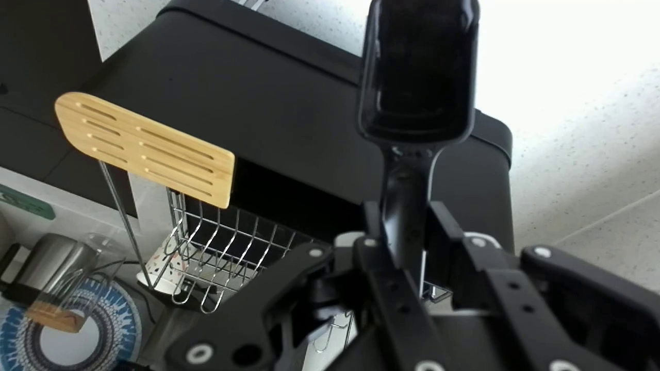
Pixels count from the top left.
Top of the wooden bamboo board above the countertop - 196 millimeters
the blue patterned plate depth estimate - 1049 millimeters
